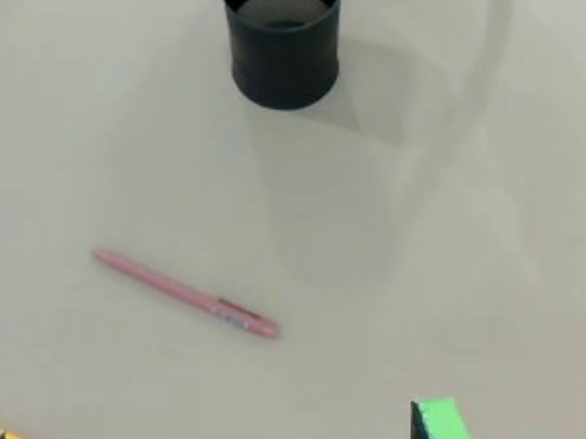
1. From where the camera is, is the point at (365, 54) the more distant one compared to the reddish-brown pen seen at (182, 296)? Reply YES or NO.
YES
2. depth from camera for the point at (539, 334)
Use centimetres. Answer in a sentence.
The range from the camera to the point at (539, 334) is 47.6 cm.
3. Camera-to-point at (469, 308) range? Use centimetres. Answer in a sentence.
Measured from the camera, the point at (469, 308) is 48.3 cm away.
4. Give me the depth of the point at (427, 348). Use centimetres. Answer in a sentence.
The z-distance from the camera to the point at (427, 348) is 47.4 cm.
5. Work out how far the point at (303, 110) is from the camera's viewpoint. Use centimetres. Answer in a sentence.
Relative to the camera, the point at (303, 110) sits at a depth of 54.2 cm.
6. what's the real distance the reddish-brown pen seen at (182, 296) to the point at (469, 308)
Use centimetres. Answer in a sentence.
The 3D distance between the reddish-brown pen seen at (182, 296) and the point at (469, 308) comes to 19.6 cm.
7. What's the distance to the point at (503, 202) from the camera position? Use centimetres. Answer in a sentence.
The point at (503, 202) lies at roughly 51.2 cm from the camera.
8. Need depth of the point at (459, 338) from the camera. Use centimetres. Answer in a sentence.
The distance between the camera and the point at (459, 338) comes out to 47.6 cm.
